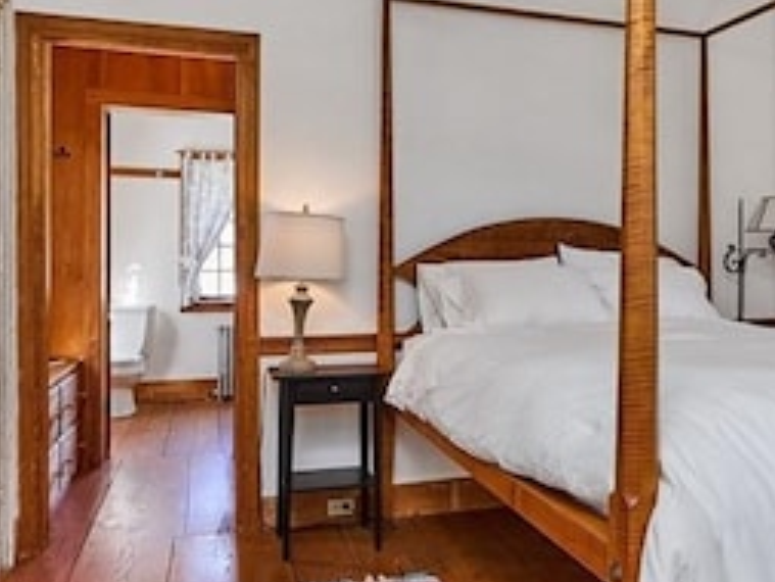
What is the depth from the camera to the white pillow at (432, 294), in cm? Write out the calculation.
Edge pixels: (431, 264), (433, 330)
Actual span across the view ≈ 28.0 cm
Span in the image = √((433 − 431)² + (330 − 264)²) = 66 px
Focal length ≈ 800 px
Depth = focal length × actual span / span in the image = 800 × 28.0 / 66 = 339.4 cm
